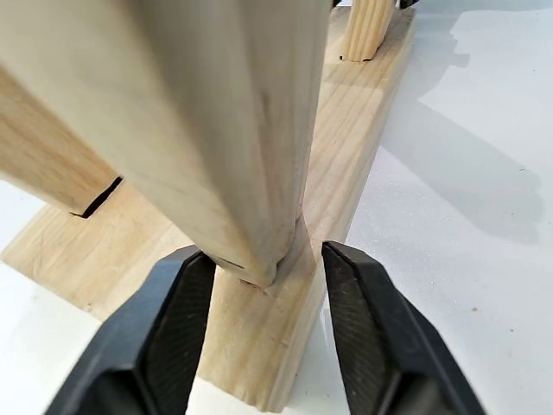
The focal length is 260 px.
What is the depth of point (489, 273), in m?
0.122
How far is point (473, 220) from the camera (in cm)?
13.7
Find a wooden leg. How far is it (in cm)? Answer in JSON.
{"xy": [371, 15], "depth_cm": 18.0}
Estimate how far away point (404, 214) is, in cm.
14.5
